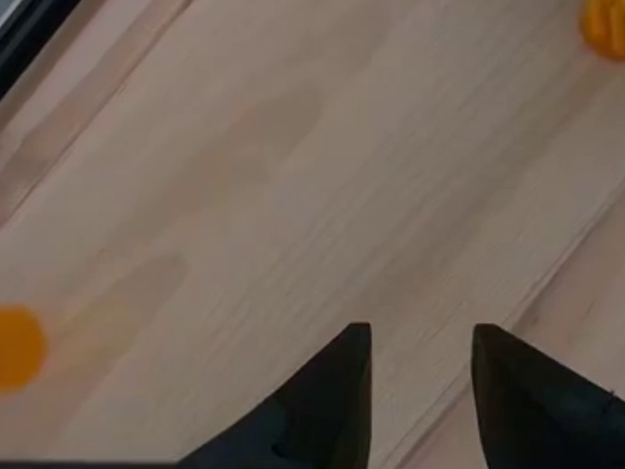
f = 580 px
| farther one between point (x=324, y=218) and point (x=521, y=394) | point (x=324, y=218) |
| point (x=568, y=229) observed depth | 9 inches |
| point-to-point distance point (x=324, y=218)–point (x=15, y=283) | 6 inches |
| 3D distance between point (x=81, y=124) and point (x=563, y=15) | 13 inches |
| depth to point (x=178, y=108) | 10 inches |
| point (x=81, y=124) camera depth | 17 inches |
